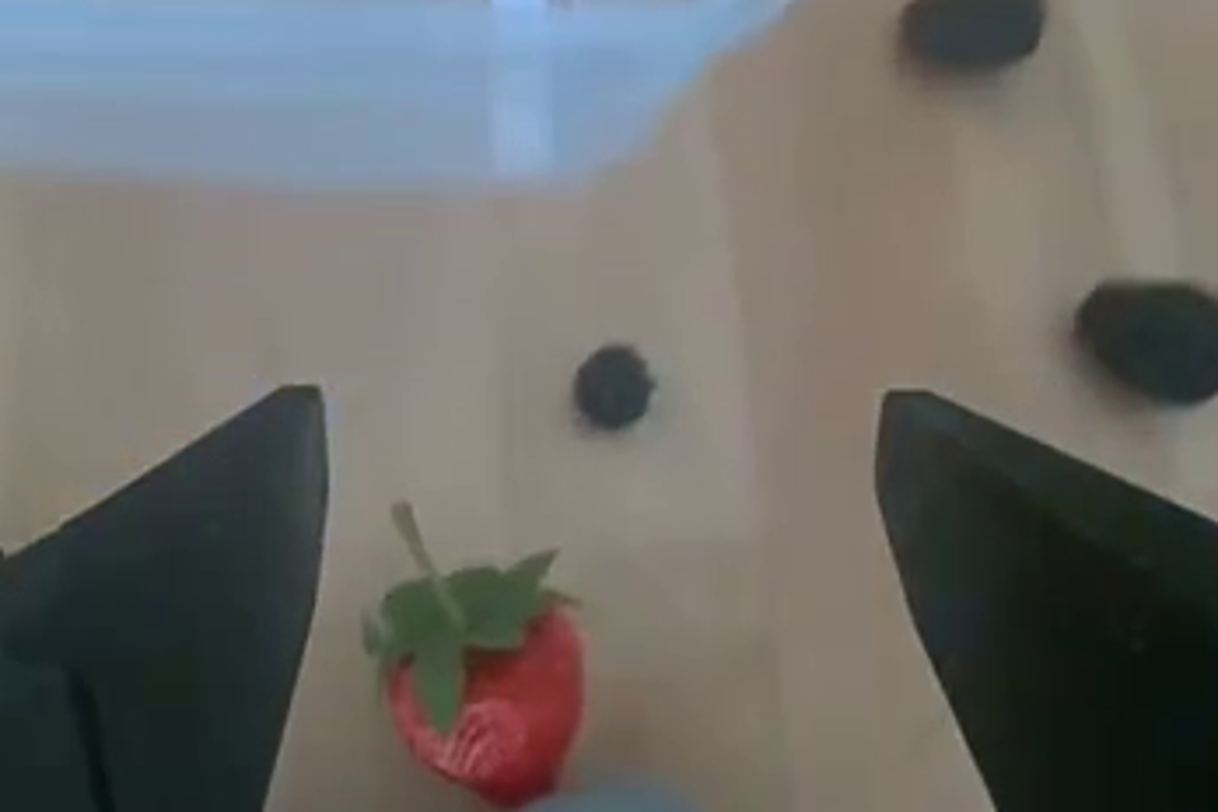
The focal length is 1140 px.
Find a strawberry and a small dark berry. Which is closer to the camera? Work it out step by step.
Strawberry: at (467, 631), depth ≈ 17.7 cm
Small dark berry: at (1160, 334), depth ≈ 20.6 cm
Comparison: 17.7 < 20.6
Closer to the camera: strawberry
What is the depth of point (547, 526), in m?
0.200
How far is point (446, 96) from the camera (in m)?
0.174
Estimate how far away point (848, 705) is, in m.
0.192
